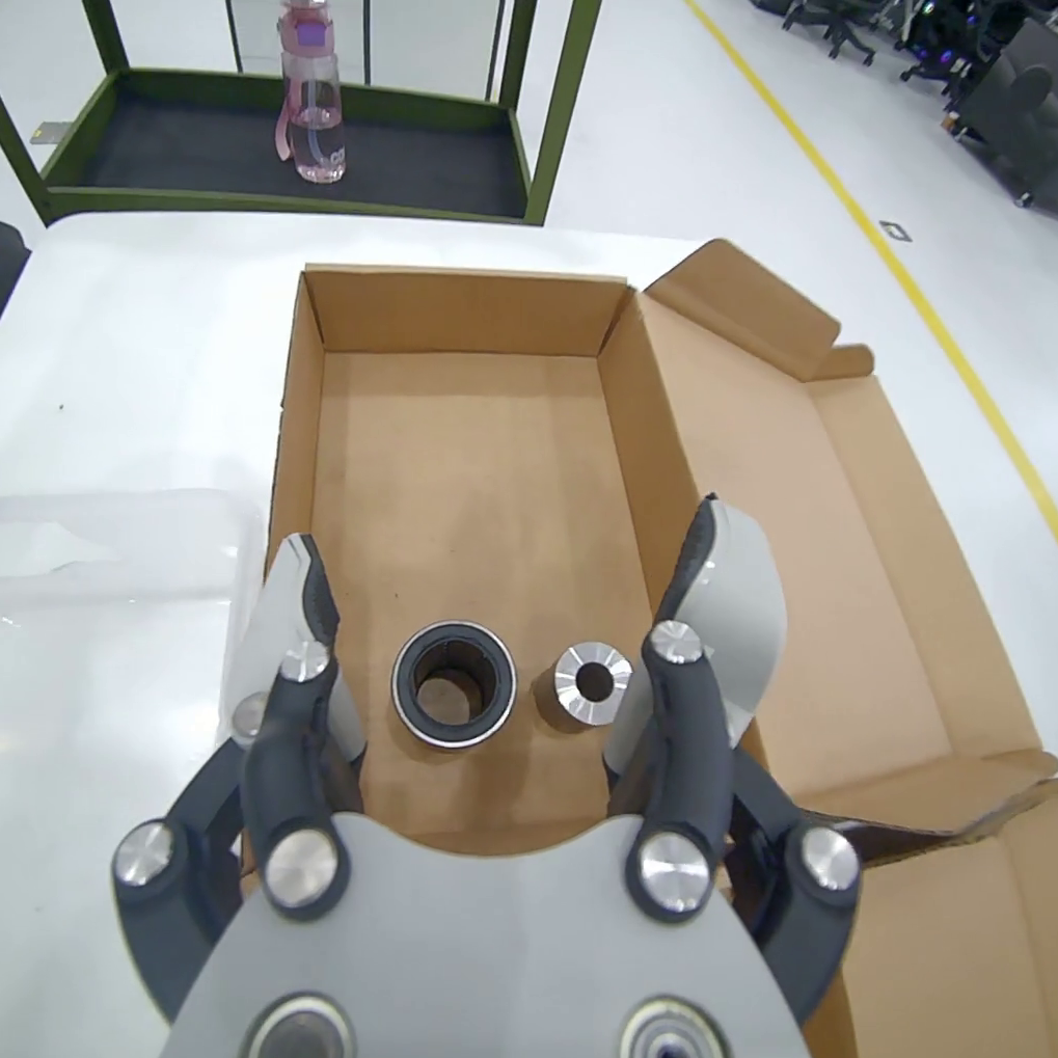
<question>Which direction, left or right, must x grow across the image so that the black cylindrical bearing at column 465, row 649 gets a larger x than the green-framed cart at column 160, row 138?</question>
<answer>Right</answer>
<question>If a pan meant to centre the pink bottle at column 307, row 135 went the wrong way, which edge of the view would the pink bottle at column 307, row 135 drift toward, left or right?</question>
<answer>Left</answer>
<question>If this photo were converted to a disparity image with closer points shown lighter, which would be lighter, the black cylindrical bearing at column 465, row 649 or the pink bottle at column 307, row 135?</question>
<answer>The black cylindrical bearing</answer>
<question>If you rotated this photo by 180 degrees, would the pink bottle at column 307, row 135 be the lower of the two, compared with the black cylindrical bearing at column 465, row 649?</question>
<answer>Yes</answer>
<question>With only the camera's flash lighting them and equally reflective surfaces, which should I tell someone will look dimmer, the green-framed cart at column 160, row 138 or the black cylindrical bearing at column 465, row 649?</question>
<answer>The green-framed cart</answer>
<question>Sweeping upward from the bottom border of the picture, would the green-framed cart at column 160, row 138 be reached after the black cylindrical bearing at column 465, row 649?</question>
<answer>Yes</answer>
